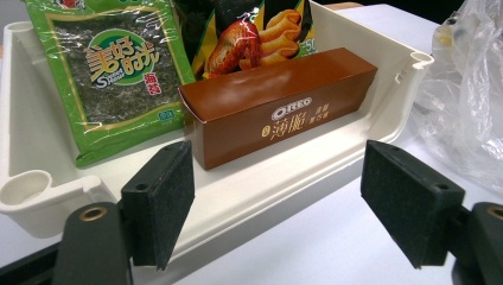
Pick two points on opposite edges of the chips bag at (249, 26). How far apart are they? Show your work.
True span: about 12.3 cm
Opposite edges: (184, 40), (310, 15)
Apparent span = sqrt((310 - 184)^2 + (40 - 15)^2) = 128 px
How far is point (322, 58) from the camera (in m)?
0.249
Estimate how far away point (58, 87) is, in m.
0.193
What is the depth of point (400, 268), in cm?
16.5
